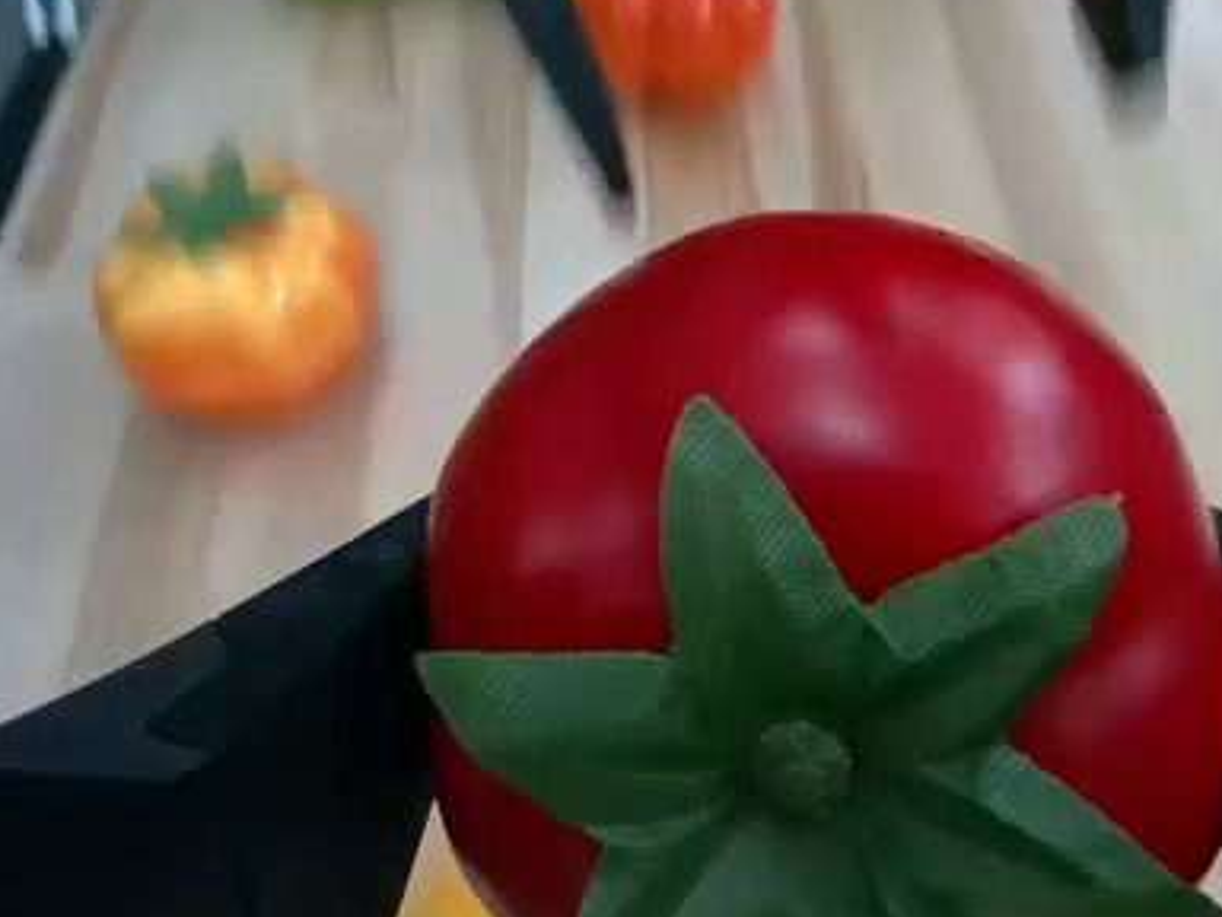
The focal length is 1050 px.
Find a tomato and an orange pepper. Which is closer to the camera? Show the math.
Tomato: at (828, 571), depth ≈ 6.6 cm
Orange pepper: at (237, 288), depth ≈ 28.8 cm
Depths: 6.6 < 28.8
Closer: tomato
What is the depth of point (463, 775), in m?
0.08
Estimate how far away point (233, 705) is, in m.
0.06
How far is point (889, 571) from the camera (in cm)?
6.9
